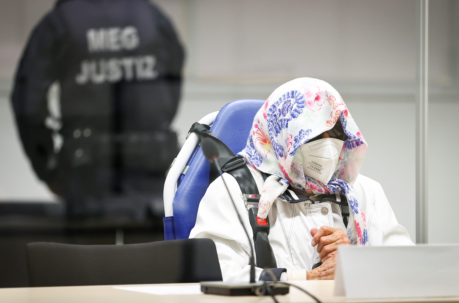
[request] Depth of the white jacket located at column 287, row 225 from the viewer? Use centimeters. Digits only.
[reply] 161.3
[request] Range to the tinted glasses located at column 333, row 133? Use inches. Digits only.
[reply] 64.2
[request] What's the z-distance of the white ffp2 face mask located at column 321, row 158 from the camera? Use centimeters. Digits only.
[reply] 161.1
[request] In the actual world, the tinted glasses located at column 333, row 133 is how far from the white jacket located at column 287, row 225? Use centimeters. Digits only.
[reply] 24.5
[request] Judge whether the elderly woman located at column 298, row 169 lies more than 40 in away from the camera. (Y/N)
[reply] Y
